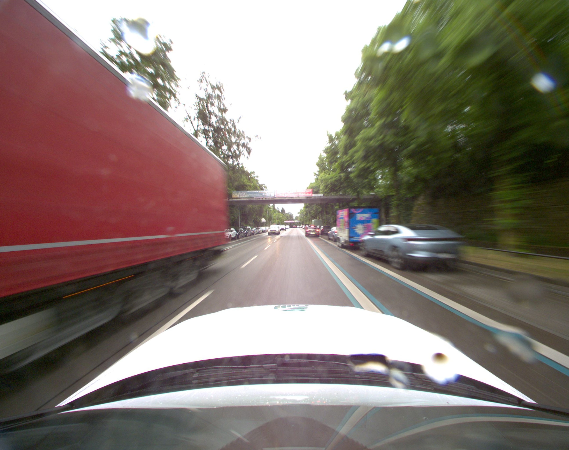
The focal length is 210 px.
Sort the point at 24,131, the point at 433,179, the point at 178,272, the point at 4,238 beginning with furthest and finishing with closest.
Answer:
the point at 433,179 → the point at 178,272 → the point at 24,131 → the point at 4,238

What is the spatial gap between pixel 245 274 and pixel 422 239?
18.3ft

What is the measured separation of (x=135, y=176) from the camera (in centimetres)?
362

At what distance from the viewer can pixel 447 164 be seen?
541 inches

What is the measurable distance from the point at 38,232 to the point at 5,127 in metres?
1.01

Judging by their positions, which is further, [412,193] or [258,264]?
[412,193]

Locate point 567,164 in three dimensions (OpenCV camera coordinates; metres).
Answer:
(16.27, -3.38, 12.41)

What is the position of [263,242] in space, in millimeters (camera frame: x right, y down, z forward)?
(-2296, 1709, 19551)

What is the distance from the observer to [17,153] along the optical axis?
6.69ft

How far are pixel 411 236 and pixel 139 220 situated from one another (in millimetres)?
7168

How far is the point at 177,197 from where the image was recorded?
4.93 m

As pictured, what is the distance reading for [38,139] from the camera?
228 cm

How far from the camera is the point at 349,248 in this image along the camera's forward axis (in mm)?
13594

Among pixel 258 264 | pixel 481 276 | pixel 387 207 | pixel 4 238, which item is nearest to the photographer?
pixel 4 238

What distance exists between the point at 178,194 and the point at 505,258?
10098 mm

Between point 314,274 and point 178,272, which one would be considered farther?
point 314,274

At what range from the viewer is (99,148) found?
117 inches

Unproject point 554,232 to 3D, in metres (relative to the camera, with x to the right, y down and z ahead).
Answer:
(12.58, 0.40, 10.08)

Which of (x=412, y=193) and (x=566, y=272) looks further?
(x=412, y=193)

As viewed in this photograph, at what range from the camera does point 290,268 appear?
24.2 feet

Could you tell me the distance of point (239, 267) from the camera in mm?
7745

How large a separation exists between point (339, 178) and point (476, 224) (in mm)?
12489

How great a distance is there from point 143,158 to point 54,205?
1.79m
